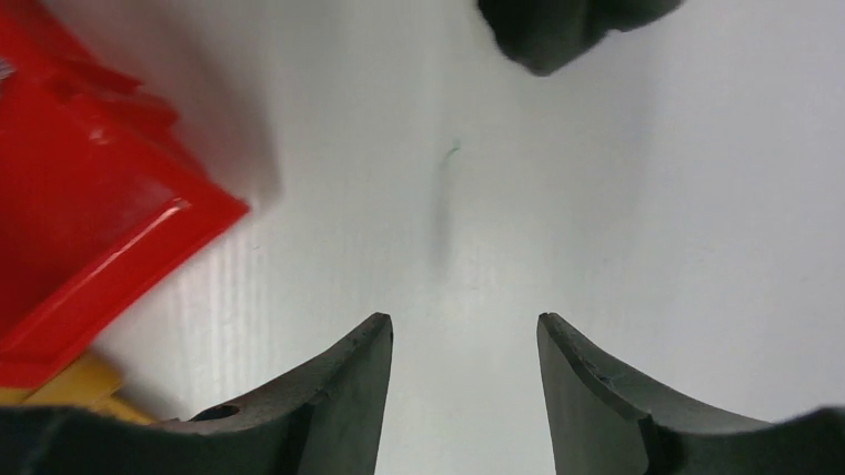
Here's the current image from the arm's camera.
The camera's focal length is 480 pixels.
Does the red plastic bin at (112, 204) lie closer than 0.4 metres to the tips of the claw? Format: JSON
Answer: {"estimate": true}
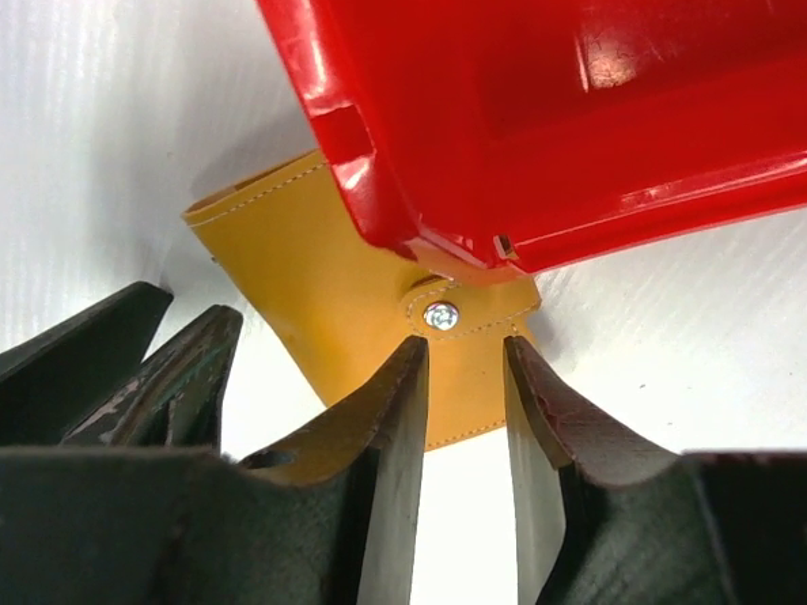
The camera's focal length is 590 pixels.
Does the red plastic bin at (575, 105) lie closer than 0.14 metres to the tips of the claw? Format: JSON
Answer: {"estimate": true}
